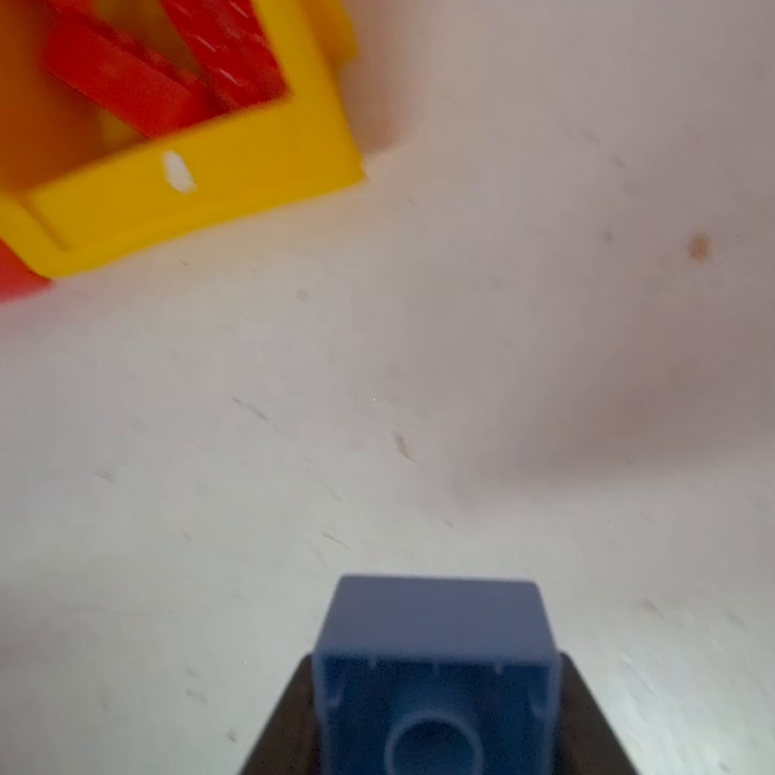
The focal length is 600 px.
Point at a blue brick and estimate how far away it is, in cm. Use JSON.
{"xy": [436, 656], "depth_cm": 7.5}
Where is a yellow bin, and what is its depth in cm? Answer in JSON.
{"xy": [79, 191], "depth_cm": 18.9}
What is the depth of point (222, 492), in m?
0.219
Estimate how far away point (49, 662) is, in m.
0.233
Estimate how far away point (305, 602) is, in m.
0.207
